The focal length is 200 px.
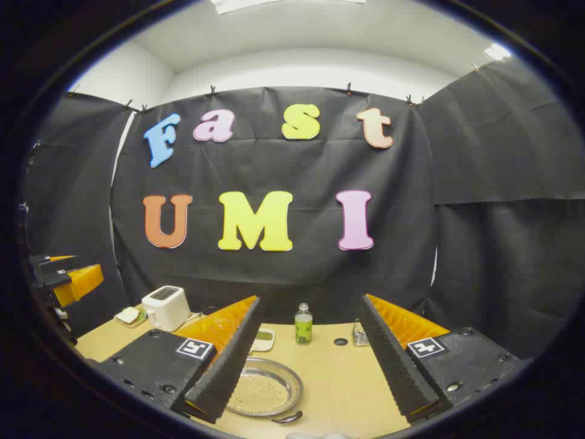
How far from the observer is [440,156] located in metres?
0.790

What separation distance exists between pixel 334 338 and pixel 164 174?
1.189 meters

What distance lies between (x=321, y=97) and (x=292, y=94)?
6.58 inches

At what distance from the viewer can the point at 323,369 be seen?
17.40 inches

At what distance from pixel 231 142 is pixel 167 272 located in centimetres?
82.7

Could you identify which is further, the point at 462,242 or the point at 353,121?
the point at 353,121

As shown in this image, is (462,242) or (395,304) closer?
(462,242)

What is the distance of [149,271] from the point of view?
2.727 ft

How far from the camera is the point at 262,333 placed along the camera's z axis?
0.644m

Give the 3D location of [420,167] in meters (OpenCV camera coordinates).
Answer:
(0.698, -0.332, 0.880)

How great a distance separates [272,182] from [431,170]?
88.9 cm

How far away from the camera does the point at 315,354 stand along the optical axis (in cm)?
52.5

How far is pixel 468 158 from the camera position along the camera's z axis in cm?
58.6

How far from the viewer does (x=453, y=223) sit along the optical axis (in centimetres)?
73.2

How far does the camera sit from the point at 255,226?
89.3cm

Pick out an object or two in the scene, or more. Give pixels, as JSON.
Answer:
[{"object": "pot", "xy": [263, 391]}]

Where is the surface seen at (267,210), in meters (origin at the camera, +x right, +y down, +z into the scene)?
(-0.118, -0.050, 0.904)
